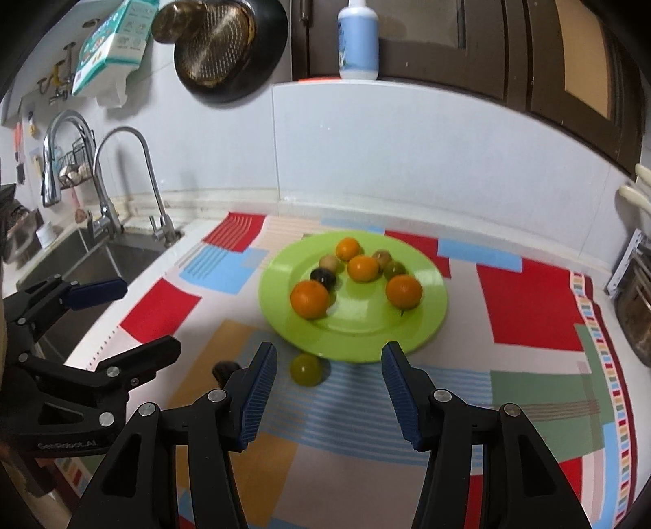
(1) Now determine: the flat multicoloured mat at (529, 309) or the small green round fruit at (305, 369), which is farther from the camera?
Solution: The flat multicoloured mat
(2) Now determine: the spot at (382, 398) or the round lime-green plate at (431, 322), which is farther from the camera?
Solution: The round lime-green plate at (431, 322)
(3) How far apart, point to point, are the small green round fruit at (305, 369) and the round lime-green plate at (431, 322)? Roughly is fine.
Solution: 13 cm
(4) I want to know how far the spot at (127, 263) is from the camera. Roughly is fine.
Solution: 39 cm
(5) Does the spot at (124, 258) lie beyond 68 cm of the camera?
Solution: No
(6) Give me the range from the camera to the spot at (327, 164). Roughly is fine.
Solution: 36 cm
